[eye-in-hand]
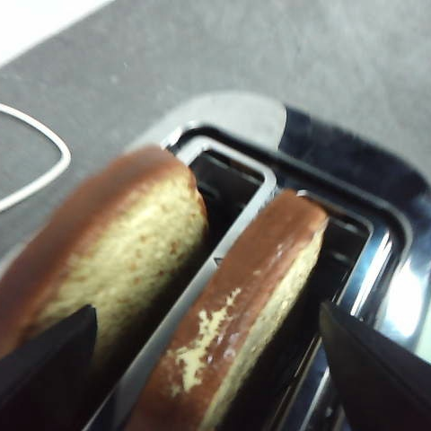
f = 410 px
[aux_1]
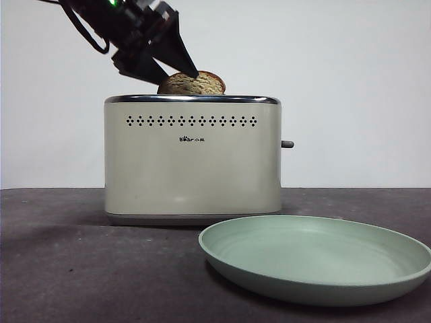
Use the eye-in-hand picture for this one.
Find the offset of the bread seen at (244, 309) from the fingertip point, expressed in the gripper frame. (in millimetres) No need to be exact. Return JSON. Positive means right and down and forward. {"right_mm": 9, "down_mm": -5, "forward_mm": -6}
